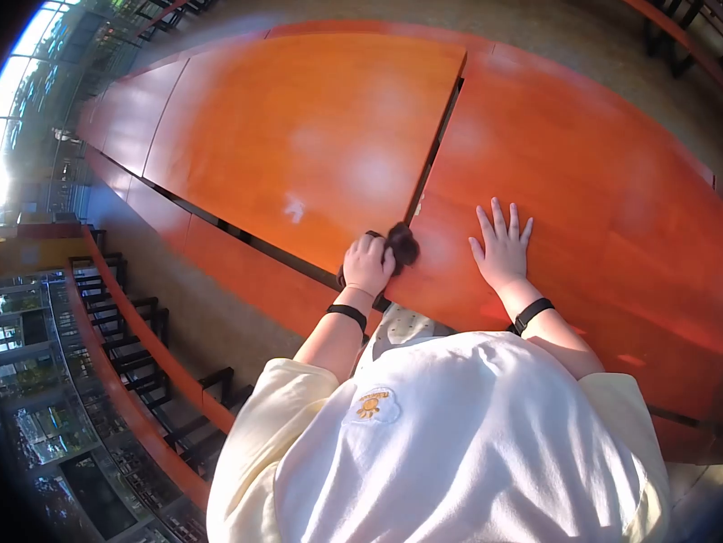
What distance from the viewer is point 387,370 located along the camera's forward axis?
0.882 feet

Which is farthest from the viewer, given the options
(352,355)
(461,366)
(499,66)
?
(499,66)

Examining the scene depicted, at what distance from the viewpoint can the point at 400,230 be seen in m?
0.52

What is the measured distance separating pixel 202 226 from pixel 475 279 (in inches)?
52.23

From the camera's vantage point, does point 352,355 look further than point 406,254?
No

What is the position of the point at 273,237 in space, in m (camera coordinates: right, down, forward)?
(-0.214, -0.081, 0.647)

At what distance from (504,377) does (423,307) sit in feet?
1.06

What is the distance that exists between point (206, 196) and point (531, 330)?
0.88 metres

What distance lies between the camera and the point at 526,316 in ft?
1.25

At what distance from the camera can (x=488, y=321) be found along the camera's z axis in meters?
0.51

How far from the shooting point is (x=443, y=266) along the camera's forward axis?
522 mm

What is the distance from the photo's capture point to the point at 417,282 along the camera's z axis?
21.36 inches

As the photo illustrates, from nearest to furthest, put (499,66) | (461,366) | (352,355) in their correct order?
(461,366) < (352,355) < (499,66)

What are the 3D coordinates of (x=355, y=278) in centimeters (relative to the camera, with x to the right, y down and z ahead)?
(-1.2, 1.3, 52.0)

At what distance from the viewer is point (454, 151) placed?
0.48 meters

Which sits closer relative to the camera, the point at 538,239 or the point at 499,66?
the point at 538,239

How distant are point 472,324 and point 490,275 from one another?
0.12 m

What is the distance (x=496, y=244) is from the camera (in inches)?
17.52

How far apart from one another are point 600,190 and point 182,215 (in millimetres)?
1801

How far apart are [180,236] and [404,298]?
1.52 m

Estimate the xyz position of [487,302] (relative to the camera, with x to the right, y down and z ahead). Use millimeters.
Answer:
(245, 62, 501)

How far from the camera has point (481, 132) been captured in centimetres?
45.9
